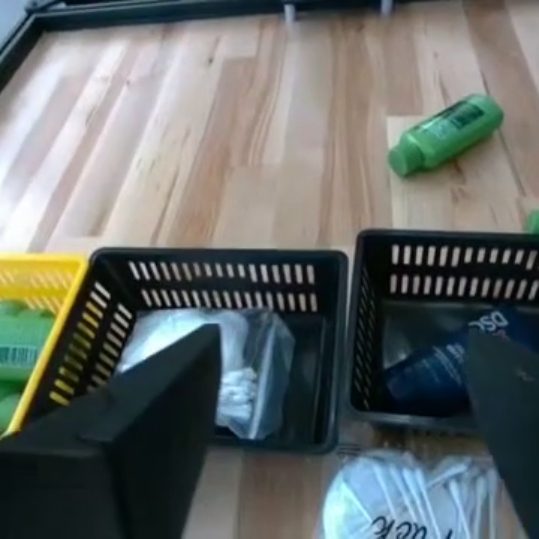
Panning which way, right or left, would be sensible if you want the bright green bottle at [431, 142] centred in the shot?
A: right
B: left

A: right

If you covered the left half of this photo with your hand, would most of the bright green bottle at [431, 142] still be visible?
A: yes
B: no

A: yes

